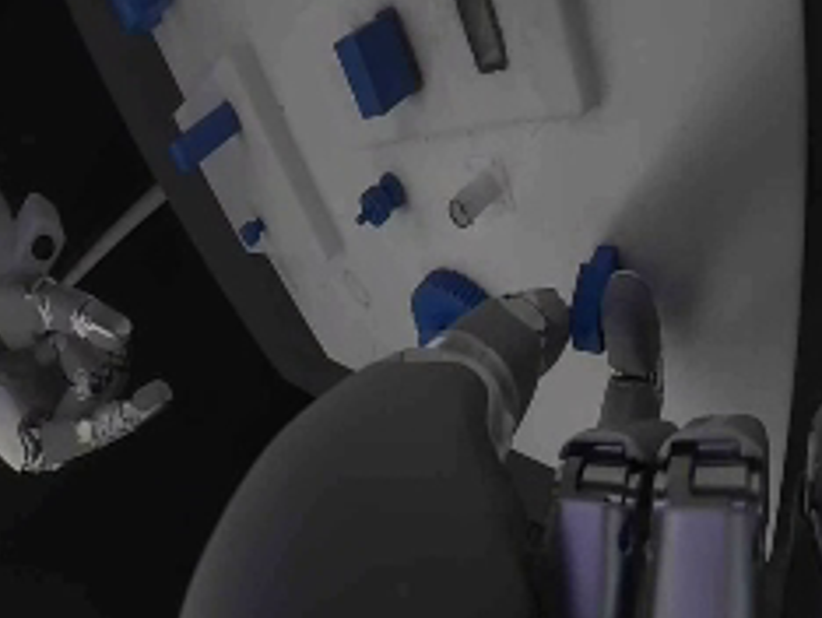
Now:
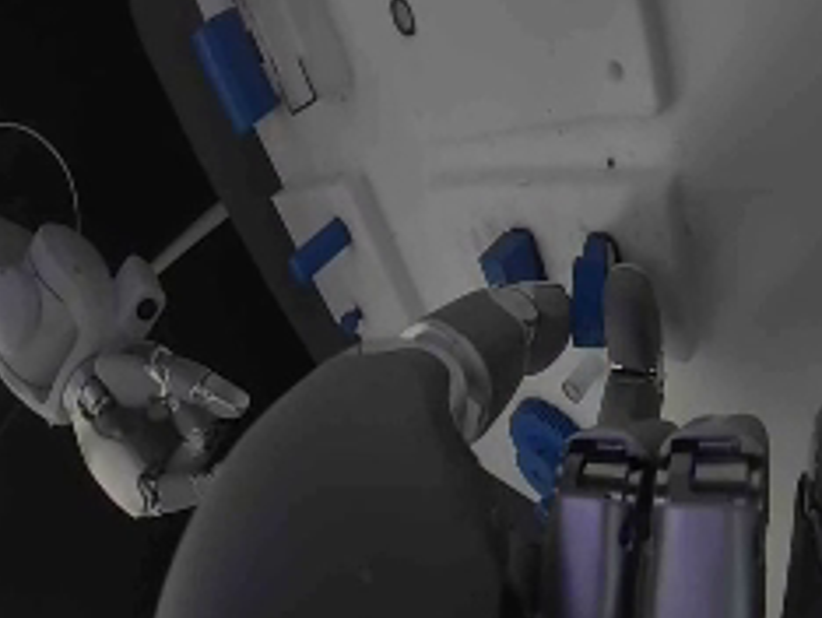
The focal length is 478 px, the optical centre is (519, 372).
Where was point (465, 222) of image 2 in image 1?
[335, 32]
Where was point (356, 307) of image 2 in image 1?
[256, 216]
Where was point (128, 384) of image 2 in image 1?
[12, 321]
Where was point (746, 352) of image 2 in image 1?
[656, 83]
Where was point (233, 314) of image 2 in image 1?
[176, 298]
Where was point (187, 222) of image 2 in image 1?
[126, 206]
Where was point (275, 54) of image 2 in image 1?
out of view
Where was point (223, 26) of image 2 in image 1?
out of view
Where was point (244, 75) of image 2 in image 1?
out of view
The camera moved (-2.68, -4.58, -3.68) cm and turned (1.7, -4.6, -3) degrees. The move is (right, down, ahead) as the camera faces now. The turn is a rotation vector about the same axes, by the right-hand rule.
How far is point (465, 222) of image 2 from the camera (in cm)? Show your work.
Match in image 1: (335, 32)
Lens distortion: too large to triangulate
Depth by eye ≈ 19.1 cm
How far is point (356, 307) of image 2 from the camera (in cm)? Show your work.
Match in image 1: (256, 216)
Lens distortion: too large to triangulate
Depth by eye ≈ 33.5 cm
